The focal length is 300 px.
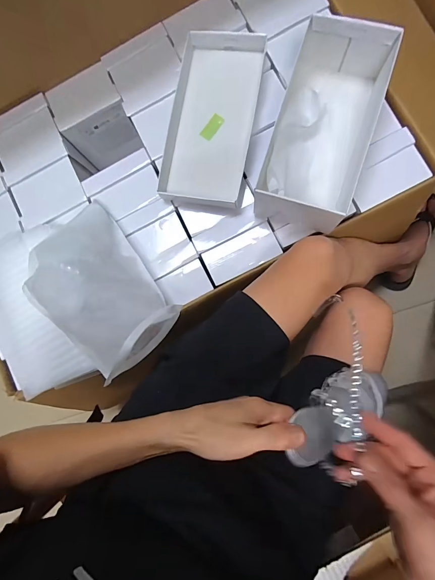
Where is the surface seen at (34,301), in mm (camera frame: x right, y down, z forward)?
(-294, 19, 484)

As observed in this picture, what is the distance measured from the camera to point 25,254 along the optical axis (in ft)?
1.800

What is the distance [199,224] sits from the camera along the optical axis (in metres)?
0.600

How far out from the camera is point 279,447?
27.5 cm

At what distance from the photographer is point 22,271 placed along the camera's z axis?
53.8 cm

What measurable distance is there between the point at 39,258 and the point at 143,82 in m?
0.406

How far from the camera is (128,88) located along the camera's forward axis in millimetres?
610

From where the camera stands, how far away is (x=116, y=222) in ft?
1.844

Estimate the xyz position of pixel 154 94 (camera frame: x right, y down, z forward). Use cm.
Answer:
(-12.8, -39.5, 60.9)

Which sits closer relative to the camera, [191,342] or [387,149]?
[191,342]

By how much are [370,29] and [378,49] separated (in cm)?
4.8

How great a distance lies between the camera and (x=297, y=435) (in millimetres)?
270

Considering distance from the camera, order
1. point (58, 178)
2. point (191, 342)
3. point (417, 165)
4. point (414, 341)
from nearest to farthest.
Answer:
point (191, 342), point (417, 165), point (58, 178), point (414, 341)

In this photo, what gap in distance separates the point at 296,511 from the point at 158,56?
818 mm

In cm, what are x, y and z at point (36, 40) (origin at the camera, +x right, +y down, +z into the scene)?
(-53.1, -73.0, 88.5)

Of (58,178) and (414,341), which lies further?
(414,341)

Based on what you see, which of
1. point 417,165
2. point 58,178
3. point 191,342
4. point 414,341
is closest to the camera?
point 191,342

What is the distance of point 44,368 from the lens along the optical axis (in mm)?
534

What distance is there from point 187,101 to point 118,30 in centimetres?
79.8

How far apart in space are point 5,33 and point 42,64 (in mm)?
117

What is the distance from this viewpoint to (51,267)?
45.9 cm

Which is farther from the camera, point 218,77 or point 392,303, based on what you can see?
point 392,303

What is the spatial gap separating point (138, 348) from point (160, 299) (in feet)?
0.352
